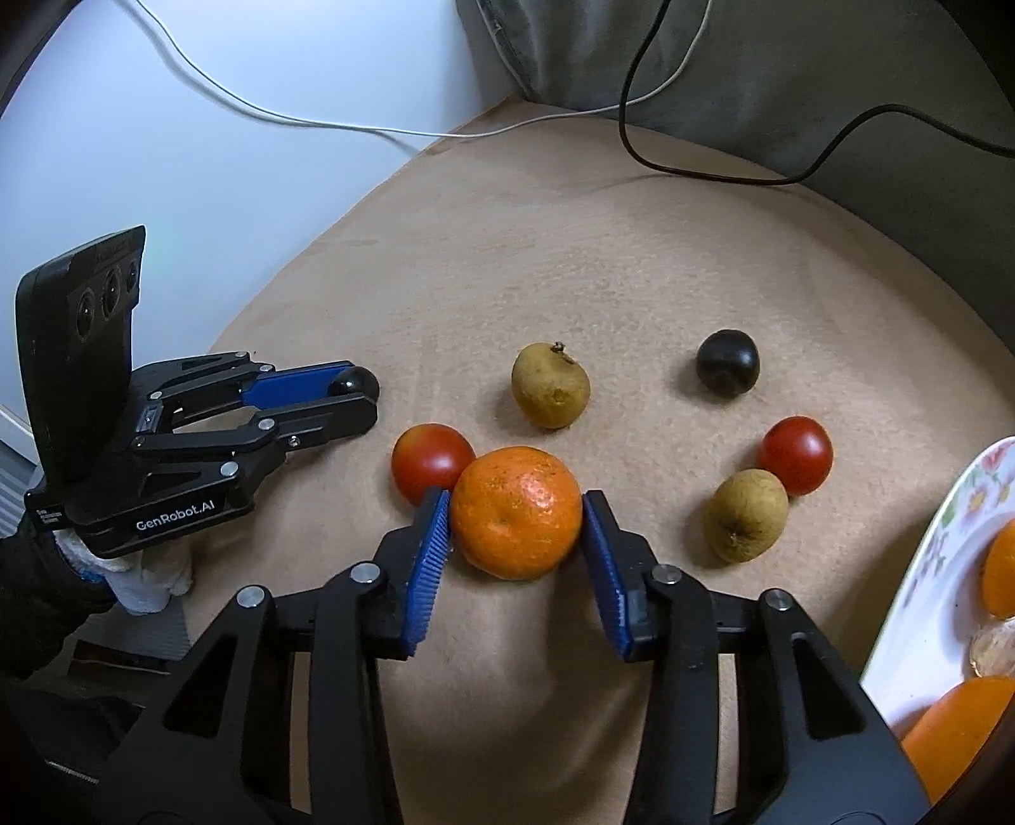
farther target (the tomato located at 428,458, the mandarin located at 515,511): tomato
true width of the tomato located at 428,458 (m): 0.03
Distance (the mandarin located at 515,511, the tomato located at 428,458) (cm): 4
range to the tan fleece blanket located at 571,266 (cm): 17
